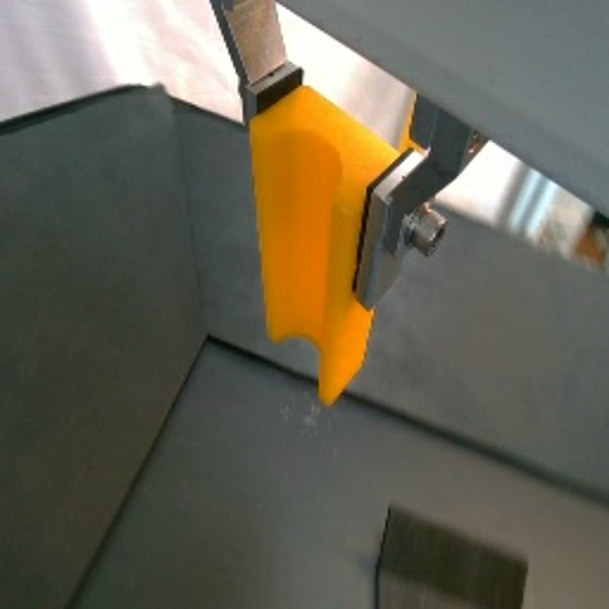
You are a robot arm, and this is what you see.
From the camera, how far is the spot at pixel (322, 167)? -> 12.8 centimeters
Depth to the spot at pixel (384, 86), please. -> 52.8 centimeters
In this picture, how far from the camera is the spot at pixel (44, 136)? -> 29.5 centimeters
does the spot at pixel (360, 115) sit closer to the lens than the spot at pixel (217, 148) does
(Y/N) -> N
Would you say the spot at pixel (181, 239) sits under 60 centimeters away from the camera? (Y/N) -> Y
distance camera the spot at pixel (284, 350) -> 42.3 centimeters
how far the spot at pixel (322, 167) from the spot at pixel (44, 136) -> 27.7 centimeters
